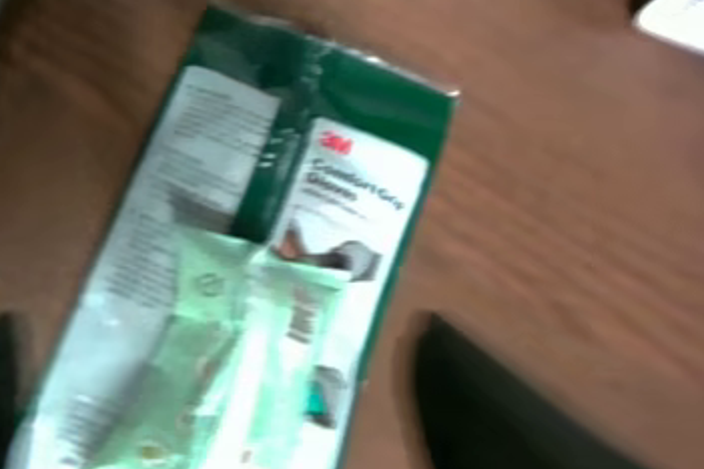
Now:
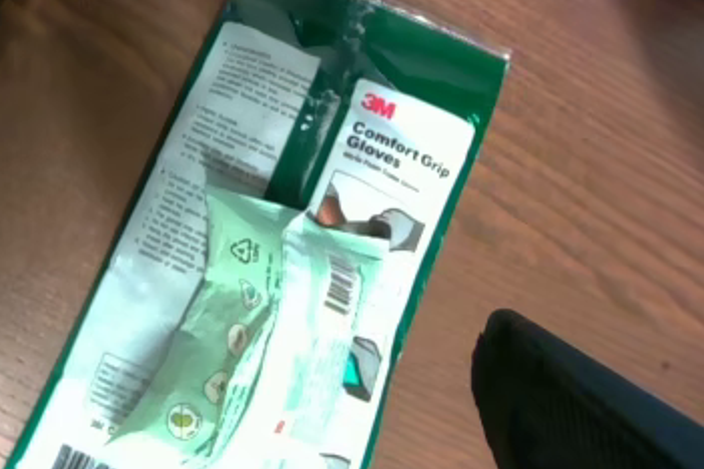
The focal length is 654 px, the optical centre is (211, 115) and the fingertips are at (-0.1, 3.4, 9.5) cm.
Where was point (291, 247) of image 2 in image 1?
[254, 280]
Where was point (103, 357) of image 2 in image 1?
[74, 394]
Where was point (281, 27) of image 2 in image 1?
[242, 70]
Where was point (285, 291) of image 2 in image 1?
[249, 323]
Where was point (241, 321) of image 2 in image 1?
[207, 353]
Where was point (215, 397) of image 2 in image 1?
[183, 428]
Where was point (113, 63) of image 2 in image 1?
[86, 108]
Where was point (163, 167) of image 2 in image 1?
[131, 206]
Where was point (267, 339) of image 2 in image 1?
[232, 370]
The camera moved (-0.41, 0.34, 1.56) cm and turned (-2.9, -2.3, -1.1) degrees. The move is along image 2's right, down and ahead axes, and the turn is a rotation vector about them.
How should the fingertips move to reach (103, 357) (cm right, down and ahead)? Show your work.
In image 1: (74, 394)
Lens distortion: small
Without the rotation = (74, 394) rotated by (2.9, 2.3, 1.1) degrees = (99, 351)
Shift in y = 351 - 357 = -6 px, too small to triangulate
Estimated depth ~ 26.3 cm
Right of the camera = (x - centre x) * depth / focal length = (103 - 211) * 26.3 / 654 = -4.3 cm
Down from the camera = (y - centre y) * depth / focal length = (357 - 115) * 26.3 / 654 = 9.7 cm
Offset = (right, down, depth) - fingertips = (-4.3, 9.7, 26.3) - (-0.1, 3.4, 9.5) = (-4.2, 6.3, 16.8) cm
Between the fingers? no
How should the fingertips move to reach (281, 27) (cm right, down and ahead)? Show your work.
In image 1: (242, 70)
Lens distortion: small, but there's too little parallax to triangulate reliably
Estimated depth ~ 31.1 cm
Right of the camera = (x - centre x) * depth / focal length = (281 - 211) * 31.1 / 654 = 3.3 cm
Down from the camera = (y - centre y) * depth / focal length = (27 - 115) * 31.1 / 654 = -4.2 cm
Offset = (right, down, depth) - fingertips = (3.3, -4.2, 31.1) - (-0.1, 3.4, 9.5) = (3.4, -7.6, 21.6) cm
Between the fingers? no
